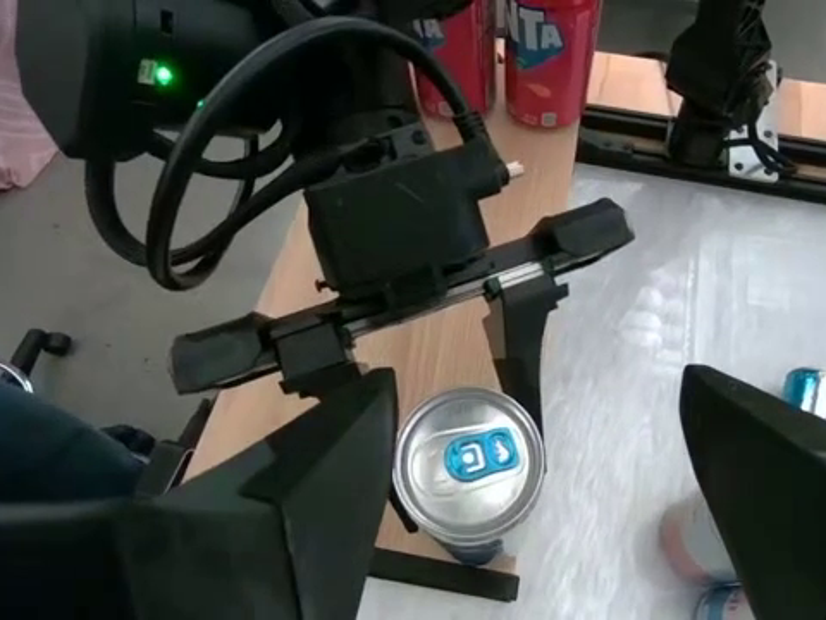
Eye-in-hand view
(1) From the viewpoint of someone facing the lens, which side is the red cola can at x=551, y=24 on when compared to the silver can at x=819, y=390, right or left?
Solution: Right
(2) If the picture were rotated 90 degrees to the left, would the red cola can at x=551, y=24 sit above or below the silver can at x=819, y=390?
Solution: Below
